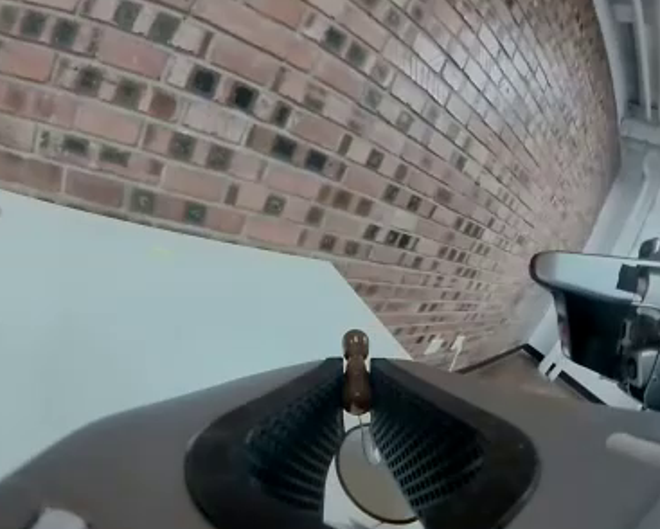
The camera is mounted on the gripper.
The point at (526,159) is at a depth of 35.5 inches.
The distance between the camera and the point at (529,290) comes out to 68.2 inches.
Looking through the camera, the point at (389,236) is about 30.0 inches away.
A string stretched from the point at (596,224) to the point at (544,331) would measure 51.8 inches.
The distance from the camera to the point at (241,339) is 13.9 inches.
